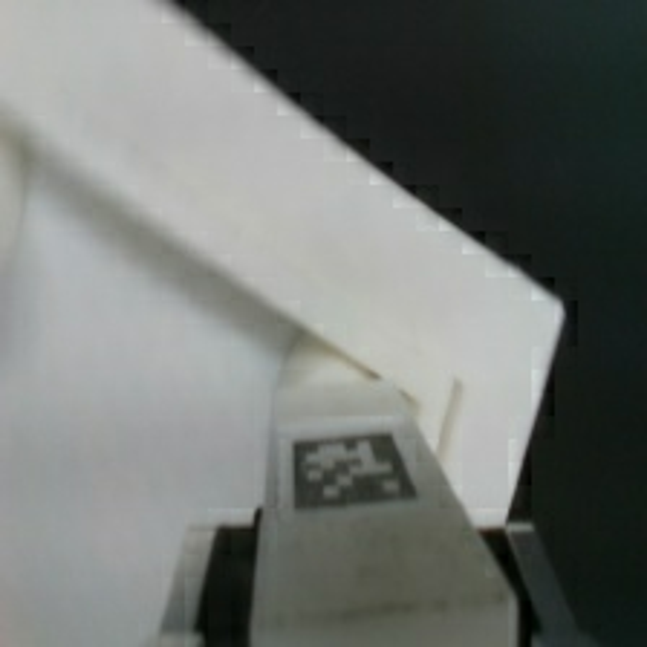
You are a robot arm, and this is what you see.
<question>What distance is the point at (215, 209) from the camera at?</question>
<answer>112 mm</answer>
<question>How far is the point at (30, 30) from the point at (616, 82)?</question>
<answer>158 mm</answer>
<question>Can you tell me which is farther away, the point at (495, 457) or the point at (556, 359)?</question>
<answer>the point at (556, 359)</answer>
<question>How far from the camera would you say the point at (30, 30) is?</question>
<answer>105 mm</answer>
